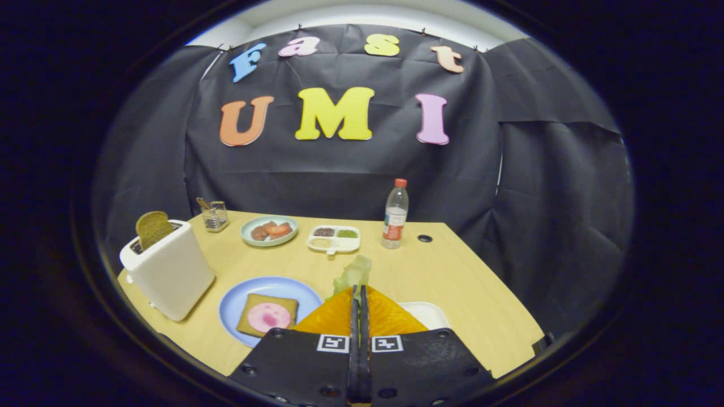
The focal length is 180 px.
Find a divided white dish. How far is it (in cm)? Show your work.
Position in the image: (334, 238)
Opposite edges: (307, 240), (360, 240)
Size in the image = 360 - 307 = 53 px
Actual size ≈ 16.4 cm
Distance = focal length × actual size / size in the image = 180 × 16.4 / 53 = 55.7 cm
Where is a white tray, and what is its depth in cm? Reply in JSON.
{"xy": [426, 312], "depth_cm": 27.9}
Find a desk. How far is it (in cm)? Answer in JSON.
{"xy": [452, 272], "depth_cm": 43.9}
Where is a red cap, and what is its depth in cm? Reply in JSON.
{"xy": [400, 183], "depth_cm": 50.0}
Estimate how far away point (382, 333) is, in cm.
7.1
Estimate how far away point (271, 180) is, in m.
0.775
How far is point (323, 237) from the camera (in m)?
0.558
